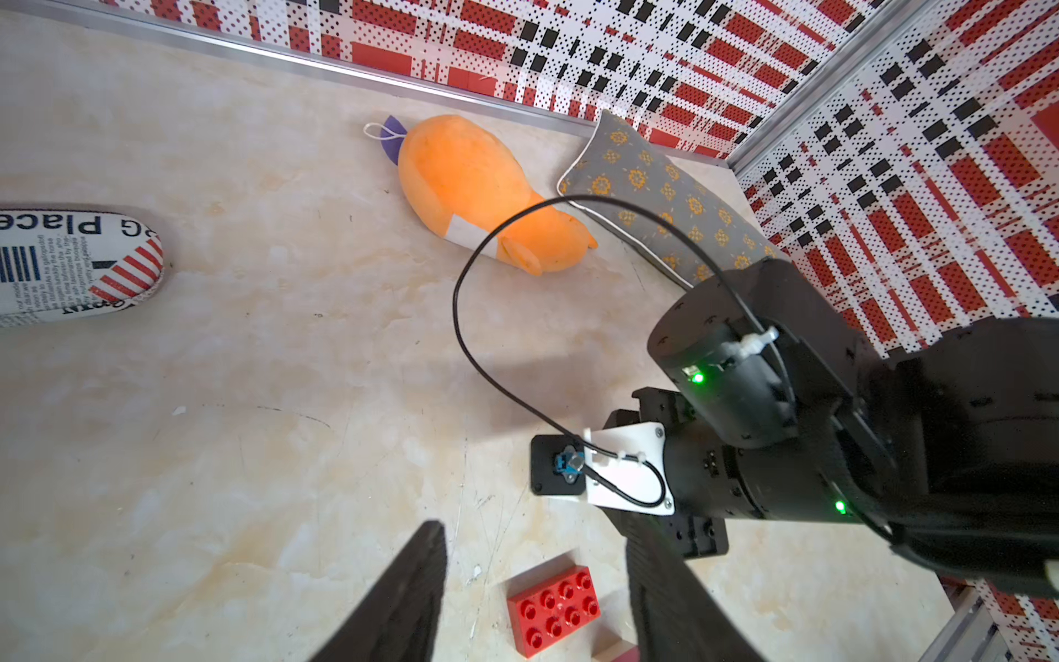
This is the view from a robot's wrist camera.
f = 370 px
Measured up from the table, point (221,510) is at 0.0 centimetres.
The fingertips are 21.1 centimetres off the table.
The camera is 30.8 centimetres above the table.
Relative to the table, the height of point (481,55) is 1.9 centimetres.
